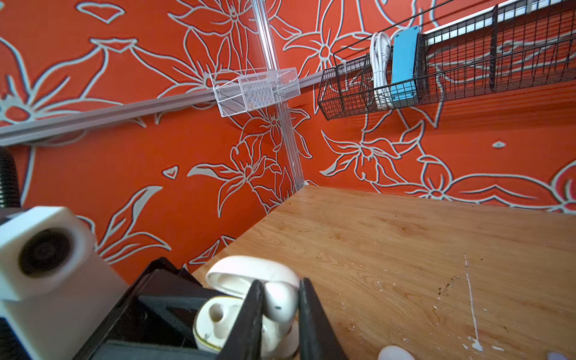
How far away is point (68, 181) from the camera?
1.401 ft

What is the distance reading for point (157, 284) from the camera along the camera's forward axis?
137mm

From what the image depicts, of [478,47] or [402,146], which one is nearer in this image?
[478,47]

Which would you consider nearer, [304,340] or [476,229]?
[304,340]

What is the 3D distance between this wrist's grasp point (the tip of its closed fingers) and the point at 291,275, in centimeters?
1.1

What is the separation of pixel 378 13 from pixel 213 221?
2.393 feet

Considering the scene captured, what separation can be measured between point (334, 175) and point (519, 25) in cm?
56.1

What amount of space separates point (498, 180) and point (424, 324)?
1.364 ft

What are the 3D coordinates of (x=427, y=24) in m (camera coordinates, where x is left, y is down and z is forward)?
(-0.340, -0.324, 0.467)

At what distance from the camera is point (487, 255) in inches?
14.90

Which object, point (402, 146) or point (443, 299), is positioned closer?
point (443, 299)

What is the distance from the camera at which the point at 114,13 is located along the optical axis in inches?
18.45

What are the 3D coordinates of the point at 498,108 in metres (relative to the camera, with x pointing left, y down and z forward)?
(-0.485, -0.137, 0.450)

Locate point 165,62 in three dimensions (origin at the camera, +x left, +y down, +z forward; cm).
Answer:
(31.4, -28.3, 54.7)

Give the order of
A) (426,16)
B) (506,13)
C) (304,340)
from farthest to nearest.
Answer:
(426,16), (506,13), (304,340)

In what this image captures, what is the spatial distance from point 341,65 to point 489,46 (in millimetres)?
318

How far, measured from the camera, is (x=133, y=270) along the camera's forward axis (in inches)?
20.16

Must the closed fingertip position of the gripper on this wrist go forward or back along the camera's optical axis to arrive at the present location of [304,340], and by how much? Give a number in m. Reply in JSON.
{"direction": "back", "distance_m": 0.031}

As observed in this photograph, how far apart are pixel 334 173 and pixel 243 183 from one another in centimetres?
36.1

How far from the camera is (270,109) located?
82.4cm

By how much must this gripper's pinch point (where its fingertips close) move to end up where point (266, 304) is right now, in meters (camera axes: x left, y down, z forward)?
(0.005, -0.002, -0.015)

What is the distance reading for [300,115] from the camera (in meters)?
0.822

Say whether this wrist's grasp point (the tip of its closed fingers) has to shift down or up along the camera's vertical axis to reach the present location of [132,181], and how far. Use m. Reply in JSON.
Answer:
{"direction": "up", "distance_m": 0.034}

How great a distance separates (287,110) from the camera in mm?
851

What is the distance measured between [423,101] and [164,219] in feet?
2.247

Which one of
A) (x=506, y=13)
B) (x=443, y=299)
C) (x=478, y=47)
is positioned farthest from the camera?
(x=478, y=47)

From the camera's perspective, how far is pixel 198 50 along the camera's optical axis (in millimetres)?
608
